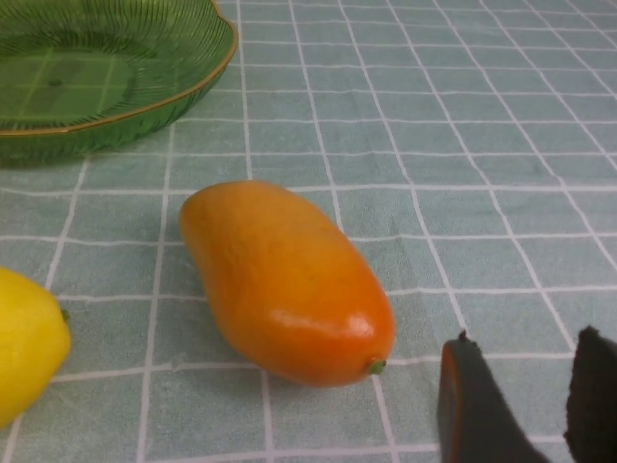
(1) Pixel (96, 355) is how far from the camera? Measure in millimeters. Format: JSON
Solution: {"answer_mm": 245}
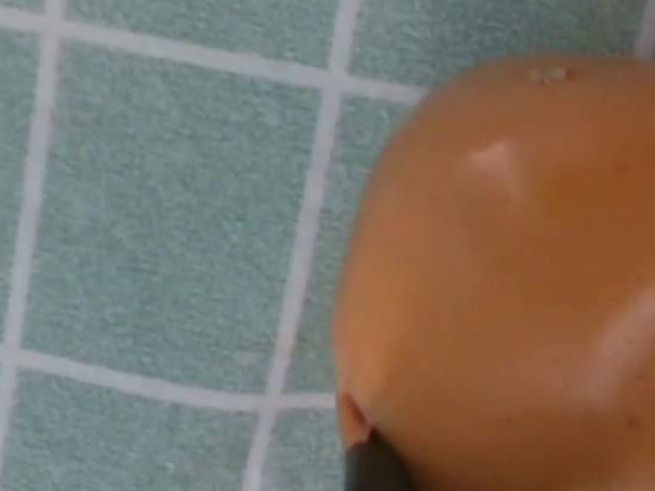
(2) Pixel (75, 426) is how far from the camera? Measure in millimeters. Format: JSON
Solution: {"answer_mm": 163}
